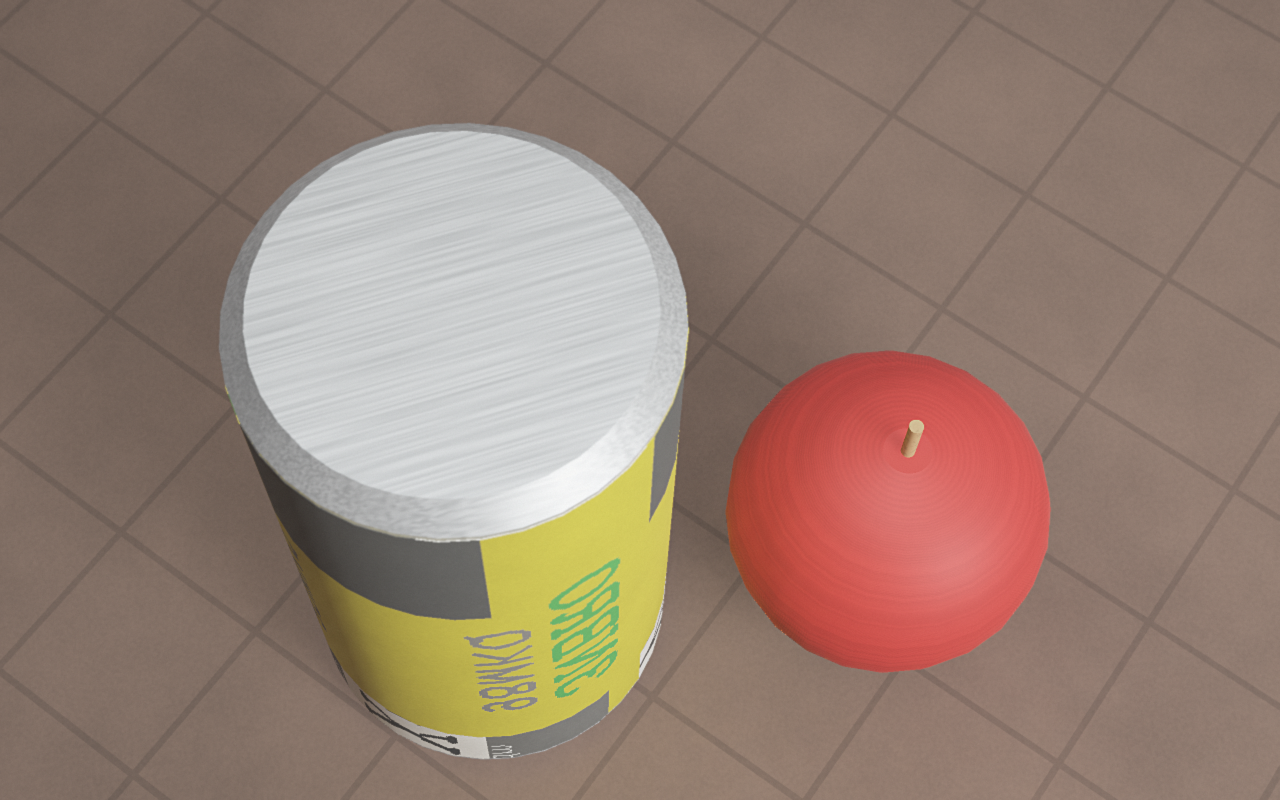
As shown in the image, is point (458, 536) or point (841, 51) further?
point (841, 51)

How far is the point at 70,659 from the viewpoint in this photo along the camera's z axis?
1.222 feet

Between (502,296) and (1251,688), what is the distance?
7.36 inches

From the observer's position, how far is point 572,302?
0.270 metres

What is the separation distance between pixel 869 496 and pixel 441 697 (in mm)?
81

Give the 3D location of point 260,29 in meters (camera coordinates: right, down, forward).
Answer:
(-0.086, -0.084, 0.436)

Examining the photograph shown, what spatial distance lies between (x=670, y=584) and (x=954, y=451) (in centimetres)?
7.2

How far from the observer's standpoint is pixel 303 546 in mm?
289

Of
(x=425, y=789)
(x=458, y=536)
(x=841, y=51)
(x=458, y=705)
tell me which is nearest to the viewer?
(x=458, y=536)

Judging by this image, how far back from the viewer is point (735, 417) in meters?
0.397

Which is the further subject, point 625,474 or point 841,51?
point 841,51

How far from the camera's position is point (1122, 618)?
1.247 feet

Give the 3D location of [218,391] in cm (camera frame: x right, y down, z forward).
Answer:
(-8.7, -0.2, 39.7)

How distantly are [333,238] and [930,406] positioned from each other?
4.64 inches

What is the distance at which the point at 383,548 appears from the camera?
265mm

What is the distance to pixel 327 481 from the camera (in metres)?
0.259

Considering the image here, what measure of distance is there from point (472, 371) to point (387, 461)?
17mm

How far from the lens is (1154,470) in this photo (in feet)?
1.292

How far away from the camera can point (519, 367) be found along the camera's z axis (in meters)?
0.265

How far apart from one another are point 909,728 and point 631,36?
0.554ft

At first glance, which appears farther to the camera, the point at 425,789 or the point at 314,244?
the point at 425,789

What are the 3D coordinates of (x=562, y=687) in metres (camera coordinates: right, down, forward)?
(-0.013, 0.049, 0.331)

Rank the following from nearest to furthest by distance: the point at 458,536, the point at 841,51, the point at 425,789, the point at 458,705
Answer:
the point at 458,536, the point at 458,705, the point at 425,789, the point at 841,51
